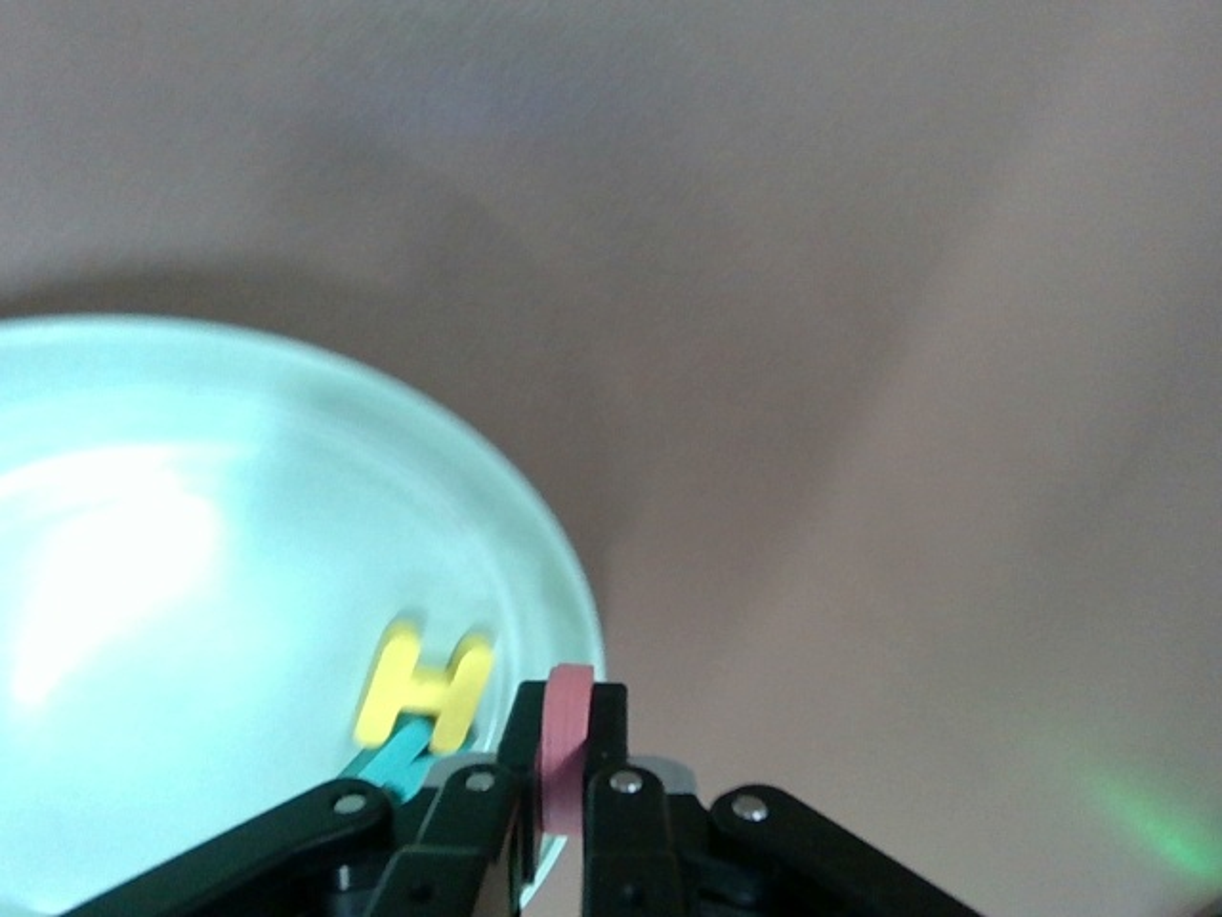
the small flat red toy letter at <566, 749> maximum length - 2.9 centimeters.
3D distance between the teal letter at <398, 765> and the small flat red toy letter at <566, 749> - 8.6 centimeters.
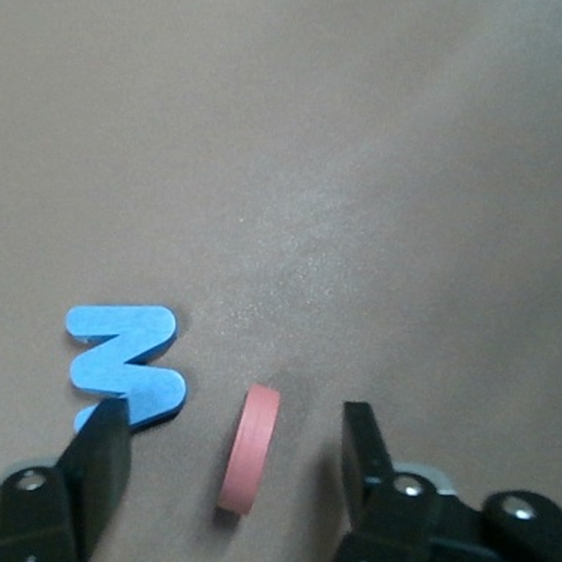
the red letter at <249, 448> maximum length - 3.0 centimeters.
3D distance between the red letter at <249, 448> and the blue zigzag letter at <126, 367> - 4.8 centimeters.
